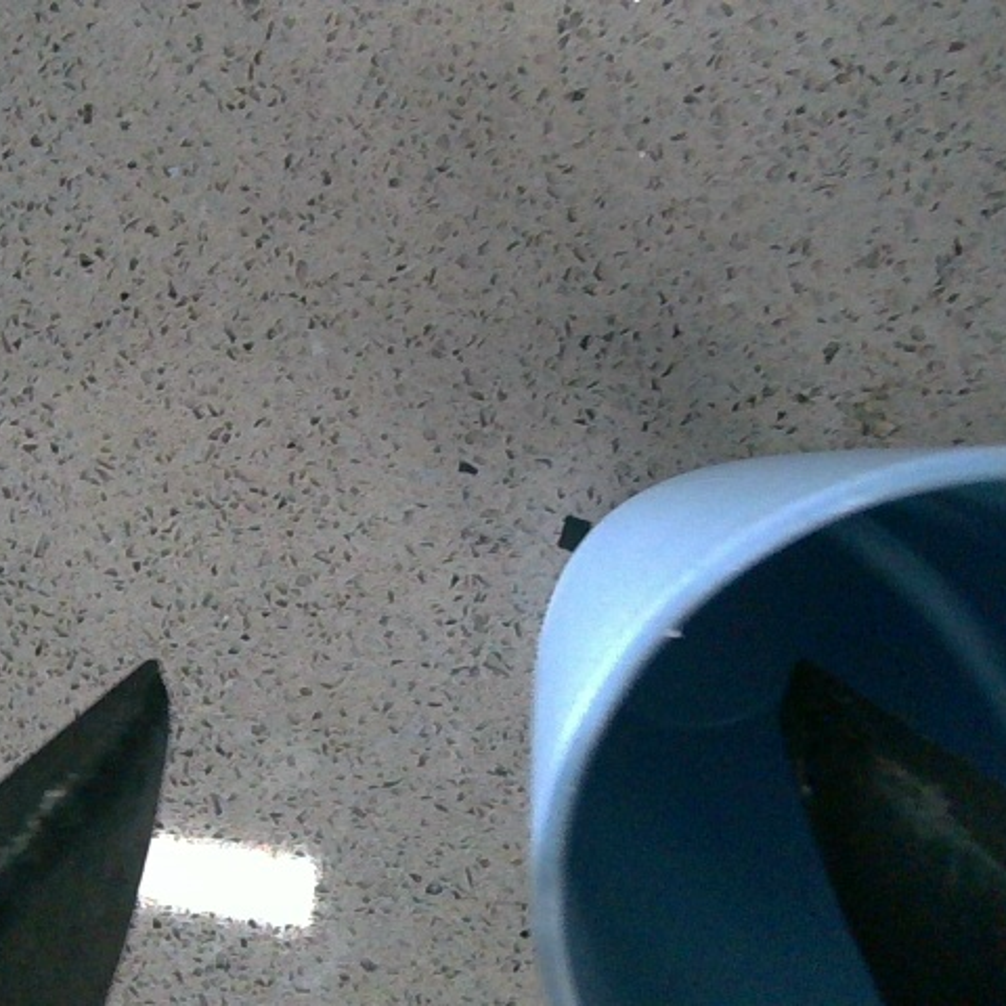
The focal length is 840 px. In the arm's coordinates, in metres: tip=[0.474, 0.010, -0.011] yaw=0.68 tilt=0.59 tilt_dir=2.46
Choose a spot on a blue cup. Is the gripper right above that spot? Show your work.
Blue cup: at (598, 694)
Going straight down, the gripper lands at: (474, 637)
Error right in the image ~ 0.012 m
Error up in the image ~ 0.006 m (measured parallel to the ground, though from here the point appears below the landing spot)
Image right, in the arm's axes = (cos(yaw), sin(yaw)) = (cos(0.68), sin(0.68)) = (0.778, 0.629)
Image up, in the arm's axes = (-sin(yaw), cos(yaw)) = (-0.629, 0.778)
Move = error right * image right + error up * image up = 0.012 * (0.778, 0.629) + 0.006 * (-0.629, 0.778) = (0.006, 0.012) m
New position = tip + move = (0.474, 0.010) + (0.006, 0.012) = (0.480, 0.022) m
Length of the move = sqrt(0.006**2 + 0.012**2) = 0.013 m
Lined up (within 0.02 m)? 0.013 < 0.02, so yes
